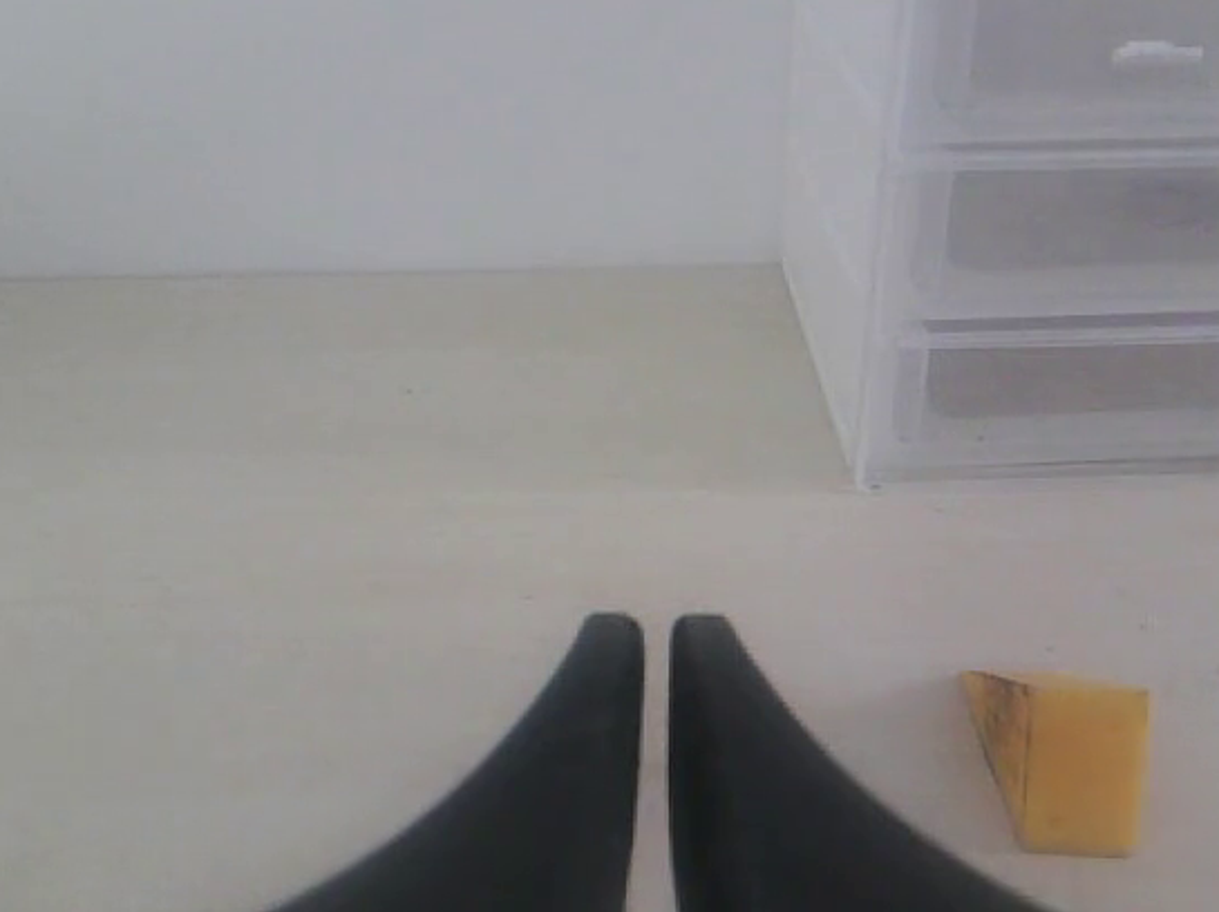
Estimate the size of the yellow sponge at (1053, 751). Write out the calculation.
Physical span ≈ 5.2 cm
Endpoints: (1049, 853), (1057, 677)
Span in the image = √((1057 - 1049)² + (853 - 677)²) = 176 px
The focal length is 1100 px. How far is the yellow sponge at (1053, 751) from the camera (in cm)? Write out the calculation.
Distance = focal length · physical span / span in the image = 1100 · 5.2 / 176 = 32.5 cm
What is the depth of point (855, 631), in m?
0.405
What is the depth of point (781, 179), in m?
0.639
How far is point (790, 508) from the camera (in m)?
0.470
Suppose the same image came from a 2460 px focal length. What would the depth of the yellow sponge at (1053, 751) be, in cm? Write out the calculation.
Distance = focal length · physical span / span in the image = 2460 · 5.2 / 176 = 72.7 cm
